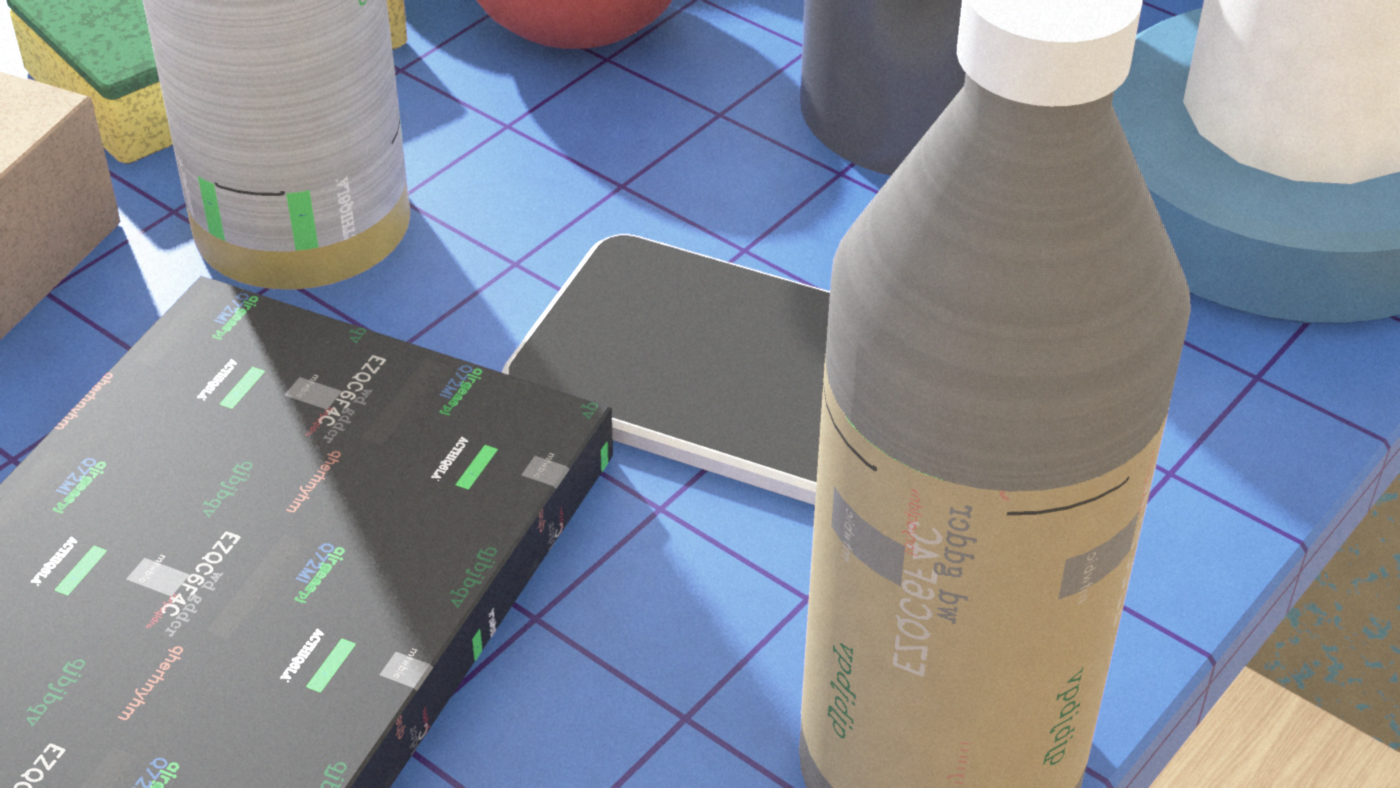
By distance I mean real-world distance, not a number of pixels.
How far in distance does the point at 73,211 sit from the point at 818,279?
225 mm

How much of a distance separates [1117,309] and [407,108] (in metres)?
0.371

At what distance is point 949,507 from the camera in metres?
0.392

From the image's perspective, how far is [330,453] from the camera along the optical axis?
0.544 metres

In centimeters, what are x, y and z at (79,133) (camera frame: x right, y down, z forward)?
(-18.4, -7.7, 61.0)

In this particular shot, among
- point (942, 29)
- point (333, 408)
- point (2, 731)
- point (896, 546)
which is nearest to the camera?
point (896, 546)

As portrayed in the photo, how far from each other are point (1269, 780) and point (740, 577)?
1165 mm

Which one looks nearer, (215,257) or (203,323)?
(203,323)

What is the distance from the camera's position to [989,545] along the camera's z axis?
1.301ft

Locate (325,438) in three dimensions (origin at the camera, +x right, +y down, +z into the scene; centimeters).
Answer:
(-10.0, 1.2, 54.8)

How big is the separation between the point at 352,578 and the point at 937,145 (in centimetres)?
21.3

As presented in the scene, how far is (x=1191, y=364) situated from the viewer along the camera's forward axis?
1.972ft

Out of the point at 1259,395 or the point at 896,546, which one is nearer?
the point at 896,546

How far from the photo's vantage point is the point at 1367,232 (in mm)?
590

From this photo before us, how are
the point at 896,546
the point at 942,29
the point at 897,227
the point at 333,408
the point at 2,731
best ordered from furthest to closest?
the point at 942,29
the point at 333,408
the point at 2,731
the point at 896,546
the point at 897,227

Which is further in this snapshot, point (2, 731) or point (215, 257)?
point (215, 257)

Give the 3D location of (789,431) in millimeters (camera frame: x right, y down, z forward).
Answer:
(25, 10, 568)

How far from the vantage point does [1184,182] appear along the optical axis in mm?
606

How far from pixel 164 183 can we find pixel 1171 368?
382mm

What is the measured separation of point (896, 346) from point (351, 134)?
26.5 centimetres

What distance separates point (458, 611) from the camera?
0.506 m

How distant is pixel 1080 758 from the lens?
468 millimetres

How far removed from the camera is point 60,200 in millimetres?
611
